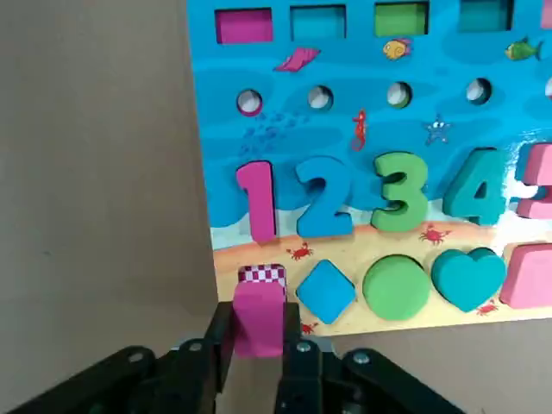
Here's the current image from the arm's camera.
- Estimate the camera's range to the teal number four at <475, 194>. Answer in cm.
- 17.0 cm
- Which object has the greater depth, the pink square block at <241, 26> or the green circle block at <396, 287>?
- The green circle block
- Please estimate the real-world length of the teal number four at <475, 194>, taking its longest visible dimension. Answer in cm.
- 3.7 cm
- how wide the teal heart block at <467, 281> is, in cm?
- 3.5 cm
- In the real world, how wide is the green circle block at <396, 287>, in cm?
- 3.4 cm
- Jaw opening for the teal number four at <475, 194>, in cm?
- 2.5 cm
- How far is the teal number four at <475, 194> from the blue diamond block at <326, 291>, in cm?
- 9.1 cm
